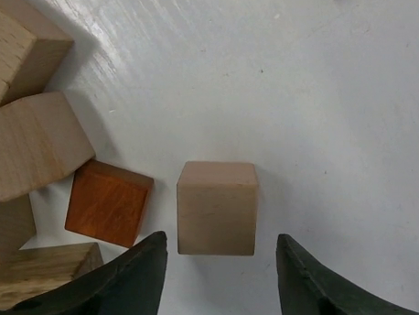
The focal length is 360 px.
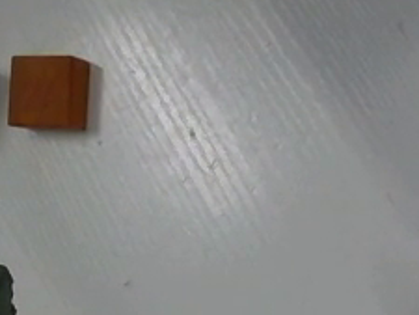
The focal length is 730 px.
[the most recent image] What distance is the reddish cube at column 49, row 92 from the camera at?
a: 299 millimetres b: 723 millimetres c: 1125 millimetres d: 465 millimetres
a
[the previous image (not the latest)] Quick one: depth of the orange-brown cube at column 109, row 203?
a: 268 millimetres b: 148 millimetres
b
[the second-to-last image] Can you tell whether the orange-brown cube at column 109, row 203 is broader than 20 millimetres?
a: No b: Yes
b
